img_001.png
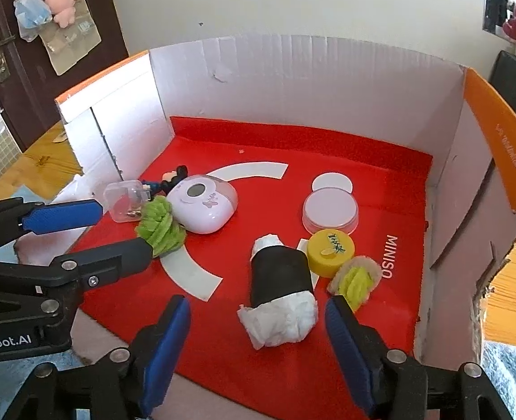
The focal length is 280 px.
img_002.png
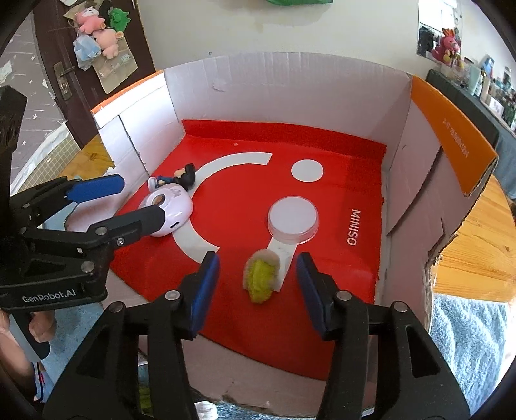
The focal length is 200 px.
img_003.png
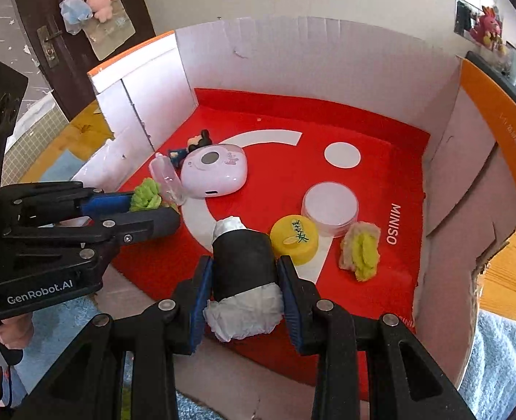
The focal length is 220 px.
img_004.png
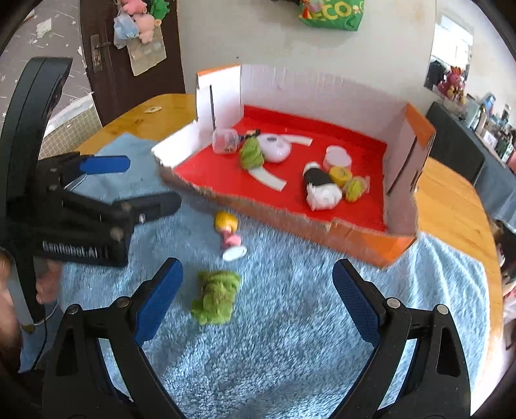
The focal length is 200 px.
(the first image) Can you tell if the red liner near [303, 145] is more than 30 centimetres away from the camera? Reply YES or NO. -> NO
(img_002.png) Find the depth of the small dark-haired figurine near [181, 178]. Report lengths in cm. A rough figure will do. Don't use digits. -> Eighteen centimetres
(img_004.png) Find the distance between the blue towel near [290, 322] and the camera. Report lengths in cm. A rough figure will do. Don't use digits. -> Thirteen centimetres
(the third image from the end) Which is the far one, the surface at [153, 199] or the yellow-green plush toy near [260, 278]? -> The surface at [153, 199]
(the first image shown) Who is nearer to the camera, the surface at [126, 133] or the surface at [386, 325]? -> The surface at [386, 325]
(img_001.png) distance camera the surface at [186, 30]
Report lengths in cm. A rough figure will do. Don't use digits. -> One hundred fourteen centimetres
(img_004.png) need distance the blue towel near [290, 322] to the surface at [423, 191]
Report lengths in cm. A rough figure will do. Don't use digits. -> Twenty-nine centimetres
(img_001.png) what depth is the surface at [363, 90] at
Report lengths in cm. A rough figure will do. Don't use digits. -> Eighteen centimetres
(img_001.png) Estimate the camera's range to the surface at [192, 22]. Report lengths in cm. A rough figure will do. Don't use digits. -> One hundred nine centimetres
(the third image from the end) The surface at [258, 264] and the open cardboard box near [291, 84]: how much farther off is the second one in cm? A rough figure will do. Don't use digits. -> Five centimetres
